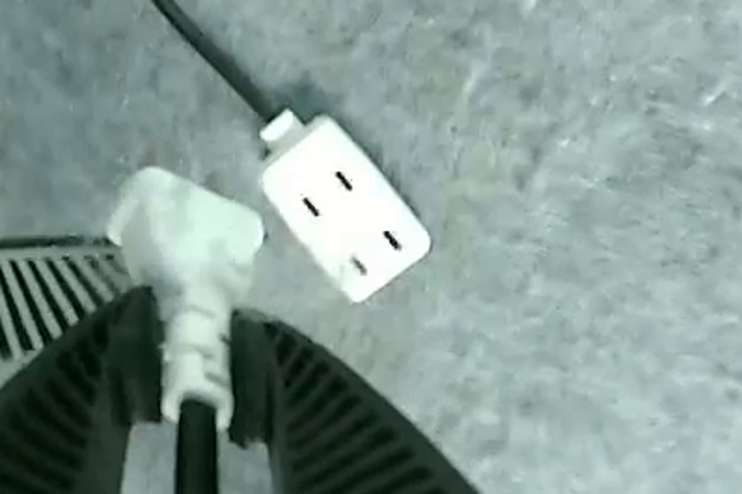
Measured end to end, the white plug at column 321, row 181 is approximately 5.9 centimeters.
